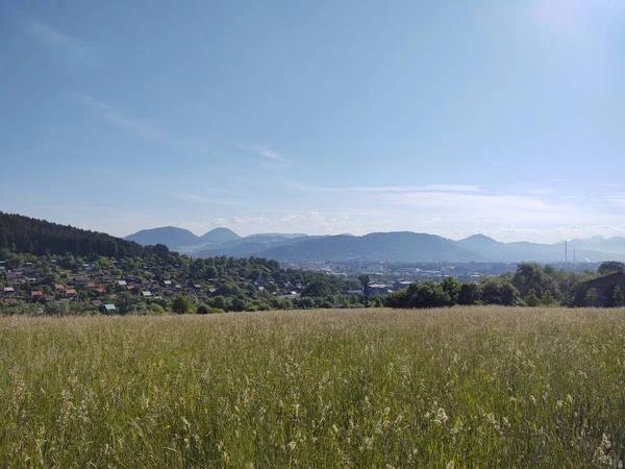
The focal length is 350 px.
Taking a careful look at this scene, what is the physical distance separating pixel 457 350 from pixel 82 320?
30.7 feet

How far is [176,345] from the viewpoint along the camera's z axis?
5.54 metres

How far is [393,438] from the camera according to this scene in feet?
7.30

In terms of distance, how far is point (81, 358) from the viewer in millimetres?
4617

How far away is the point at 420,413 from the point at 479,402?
0.78m

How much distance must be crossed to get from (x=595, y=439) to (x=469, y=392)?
3.31 ft

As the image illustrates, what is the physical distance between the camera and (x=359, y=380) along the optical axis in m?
3.55

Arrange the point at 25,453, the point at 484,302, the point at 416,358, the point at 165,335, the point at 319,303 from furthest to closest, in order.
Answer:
the point at 319,303 > the point at 484,302 > the point at 165,335 > the point at 416,358 > the point at 25,453

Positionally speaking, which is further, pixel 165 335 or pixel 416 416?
pixel 165 335

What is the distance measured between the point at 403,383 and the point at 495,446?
1.08 m

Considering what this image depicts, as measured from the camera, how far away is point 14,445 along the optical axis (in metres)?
2.21

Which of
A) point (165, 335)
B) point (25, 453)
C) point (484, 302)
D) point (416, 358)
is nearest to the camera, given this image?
point (25, 453)

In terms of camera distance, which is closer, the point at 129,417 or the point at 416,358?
the point at 129,417

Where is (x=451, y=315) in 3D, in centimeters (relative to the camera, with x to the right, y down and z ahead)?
(451, 262, 1138)

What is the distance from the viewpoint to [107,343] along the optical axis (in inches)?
229

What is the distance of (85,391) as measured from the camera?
2.91 m

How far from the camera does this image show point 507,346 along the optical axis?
4.84 m

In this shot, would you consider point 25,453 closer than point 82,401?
Yes

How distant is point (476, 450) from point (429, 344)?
10.4ft

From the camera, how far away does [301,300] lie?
68.0 m

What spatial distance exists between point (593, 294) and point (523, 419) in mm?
57364

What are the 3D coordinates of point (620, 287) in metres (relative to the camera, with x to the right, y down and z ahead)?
(41.78, 7.14, 47.59)

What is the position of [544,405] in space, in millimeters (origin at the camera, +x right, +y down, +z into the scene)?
(1888, 1396, 2855)
